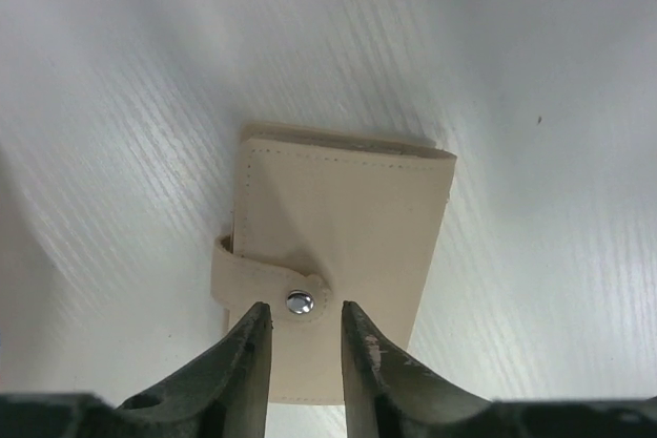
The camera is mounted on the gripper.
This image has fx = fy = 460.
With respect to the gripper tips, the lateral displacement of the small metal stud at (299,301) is 0.2 cm to the left.
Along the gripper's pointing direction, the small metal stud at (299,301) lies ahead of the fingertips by 0.9 cm.
